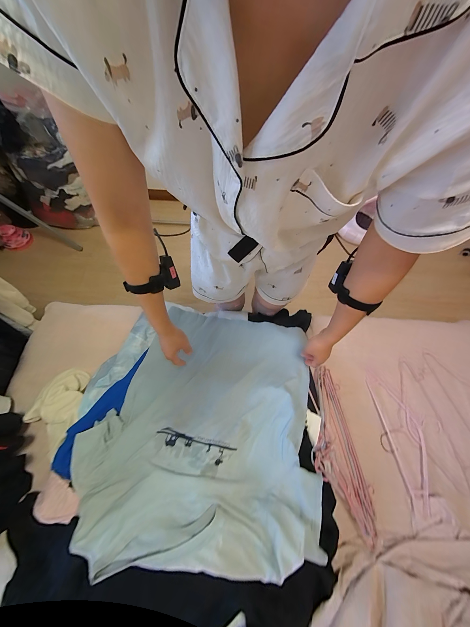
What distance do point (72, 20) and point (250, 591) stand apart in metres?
0.775

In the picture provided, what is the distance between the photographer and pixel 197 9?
136 millimetres

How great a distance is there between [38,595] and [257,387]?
0.630 m

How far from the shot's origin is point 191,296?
1.354m

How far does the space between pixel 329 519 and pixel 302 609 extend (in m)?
0.170

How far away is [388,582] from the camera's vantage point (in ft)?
1.670

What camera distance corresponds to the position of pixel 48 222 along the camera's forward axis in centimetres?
156.5

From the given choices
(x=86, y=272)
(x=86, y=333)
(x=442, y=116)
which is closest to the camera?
(x=442, y=116)

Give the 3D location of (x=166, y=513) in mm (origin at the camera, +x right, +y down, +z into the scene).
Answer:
(-136, 399, 443)

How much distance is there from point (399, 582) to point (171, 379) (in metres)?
0.716

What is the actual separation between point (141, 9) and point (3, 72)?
1831 millimetres

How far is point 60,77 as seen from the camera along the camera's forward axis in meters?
0.176

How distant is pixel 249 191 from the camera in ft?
0.767

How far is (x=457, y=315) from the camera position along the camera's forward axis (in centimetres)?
140.6

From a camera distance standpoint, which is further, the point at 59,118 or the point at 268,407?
the point at 268,407

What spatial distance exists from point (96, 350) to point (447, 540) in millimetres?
1137

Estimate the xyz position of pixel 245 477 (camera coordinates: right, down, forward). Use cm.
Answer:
(2.3, 37.5, 50.9)

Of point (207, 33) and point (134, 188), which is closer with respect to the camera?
point (207, 33)

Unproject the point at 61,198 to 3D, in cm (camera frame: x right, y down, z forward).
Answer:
(-113.1, -75.4, 145.2)

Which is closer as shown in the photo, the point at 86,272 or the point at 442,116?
the point at 442,116

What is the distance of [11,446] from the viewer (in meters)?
0.580

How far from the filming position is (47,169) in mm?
1315

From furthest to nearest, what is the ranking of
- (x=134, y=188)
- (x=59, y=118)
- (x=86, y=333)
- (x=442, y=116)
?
(x=86, y=333)
(x=134, y=188)
(x=59, y=118)
(x=442, y=116)
